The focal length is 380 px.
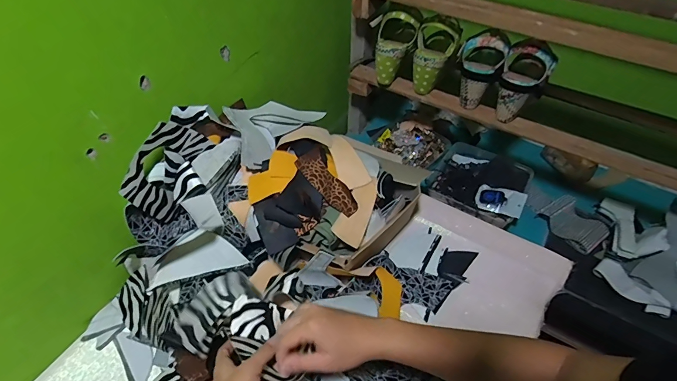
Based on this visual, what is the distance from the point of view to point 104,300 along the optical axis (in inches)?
23.59

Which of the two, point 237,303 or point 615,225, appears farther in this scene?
point 615,225

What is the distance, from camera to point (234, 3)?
61.4 cm

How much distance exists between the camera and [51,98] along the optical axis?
1.362 ft

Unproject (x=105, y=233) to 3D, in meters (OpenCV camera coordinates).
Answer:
(-0.349, 0.065, 0.558)

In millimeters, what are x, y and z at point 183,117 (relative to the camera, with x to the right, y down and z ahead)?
(-241, -114, 585)

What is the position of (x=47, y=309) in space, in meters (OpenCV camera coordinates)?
(-0.414, 0.168, 0.525)

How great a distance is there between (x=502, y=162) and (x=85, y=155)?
0.84 m

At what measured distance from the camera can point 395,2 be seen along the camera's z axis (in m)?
0.72

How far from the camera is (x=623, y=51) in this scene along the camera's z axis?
60.5cm

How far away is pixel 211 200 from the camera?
0.59 metres

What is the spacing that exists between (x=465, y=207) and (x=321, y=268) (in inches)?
16.25

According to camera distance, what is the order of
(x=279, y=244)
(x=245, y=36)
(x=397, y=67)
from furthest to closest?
1. (x=397, y=67)
2. (x=245, y=36)
3. (x=279, y=244)

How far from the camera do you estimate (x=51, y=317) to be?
53.6cm

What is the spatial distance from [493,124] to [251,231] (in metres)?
0.52

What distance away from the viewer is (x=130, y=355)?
570mm

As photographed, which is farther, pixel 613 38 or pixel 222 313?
pixel 613 38

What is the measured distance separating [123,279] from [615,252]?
945 millimetres

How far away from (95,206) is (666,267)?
102.6cm

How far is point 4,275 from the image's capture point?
0.45 metres

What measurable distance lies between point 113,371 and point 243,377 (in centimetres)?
29.4

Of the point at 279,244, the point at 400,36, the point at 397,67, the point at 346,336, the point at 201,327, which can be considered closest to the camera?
the point at 346,336
